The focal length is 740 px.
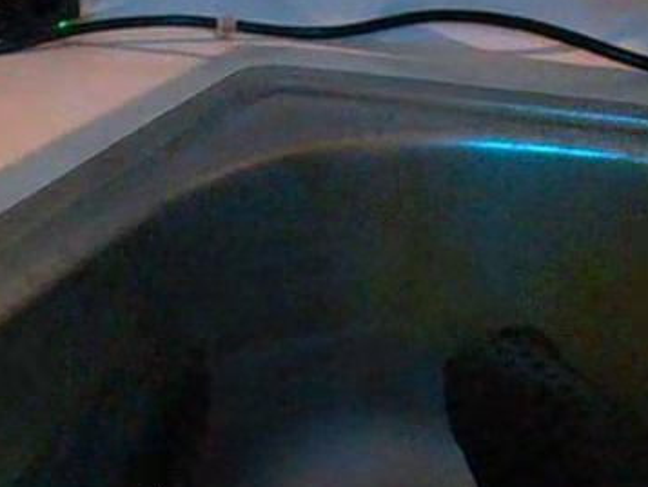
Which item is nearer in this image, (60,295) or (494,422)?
(494,422)

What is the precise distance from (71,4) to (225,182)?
0.742 ft

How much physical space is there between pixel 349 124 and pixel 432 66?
73 mm

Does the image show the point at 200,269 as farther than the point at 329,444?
No

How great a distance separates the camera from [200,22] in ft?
1.297

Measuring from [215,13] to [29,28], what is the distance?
0.351 ft

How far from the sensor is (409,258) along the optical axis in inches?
11.78

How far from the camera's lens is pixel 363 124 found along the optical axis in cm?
29.7

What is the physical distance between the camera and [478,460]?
3.63 inches

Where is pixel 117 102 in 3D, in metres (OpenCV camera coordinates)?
(-0.092, -0.062, 0.321)

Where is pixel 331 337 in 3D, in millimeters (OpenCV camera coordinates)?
(3, 40, 307)

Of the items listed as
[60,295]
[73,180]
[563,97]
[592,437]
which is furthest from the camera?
[563,97]

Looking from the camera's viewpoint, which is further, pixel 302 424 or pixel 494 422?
pixel 302 424

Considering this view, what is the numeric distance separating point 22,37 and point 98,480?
0.392 m

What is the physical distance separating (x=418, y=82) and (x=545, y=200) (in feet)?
0.256

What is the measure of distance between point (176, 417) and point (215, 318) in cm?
19.2

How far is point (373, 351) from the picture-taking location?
1.032 feet

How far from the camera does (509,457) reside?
83mm

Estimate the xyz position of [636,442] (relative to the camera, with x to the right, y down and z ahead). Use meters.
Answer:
(0.031, 0.020, 0.072)

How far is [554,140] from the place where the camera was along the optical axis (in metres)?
0.280

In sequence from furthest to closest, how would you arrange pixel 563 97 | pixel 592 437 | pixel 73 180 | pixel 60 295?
pixel 563 97 > pixel 73 180 > pixel 60 295 > pixel 592 437

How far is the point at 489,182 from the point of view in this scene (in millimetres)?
287

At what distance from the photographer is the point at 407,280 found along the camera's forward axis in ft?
0.993
